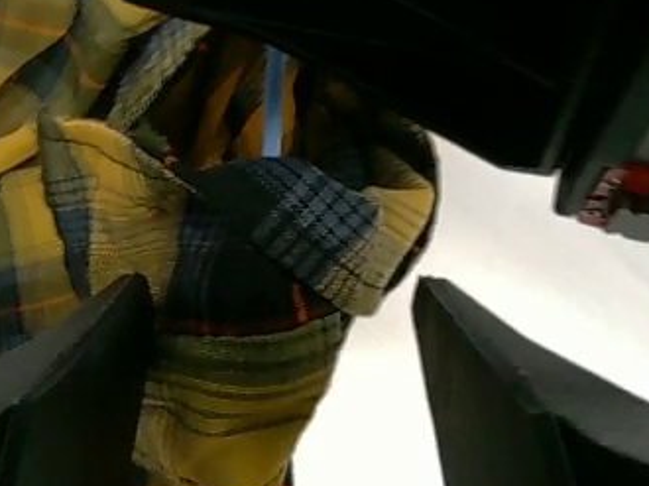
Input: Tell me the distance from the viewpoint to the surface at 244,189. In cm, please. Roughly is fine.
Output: 13 cm.
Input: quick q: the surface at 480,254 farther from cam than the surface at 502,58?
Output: Yep.
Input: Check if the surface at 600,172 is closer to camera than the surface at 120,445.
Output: Yep.
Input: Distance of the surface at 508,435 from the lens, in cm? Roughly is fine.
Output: Roughly 9 cm.
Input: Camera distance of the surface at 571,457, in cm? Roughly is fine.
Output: Maybe 7 cm.
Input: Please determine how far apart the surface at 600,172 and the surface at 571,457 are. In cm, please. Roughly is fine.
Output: The distance is about 4 cm.
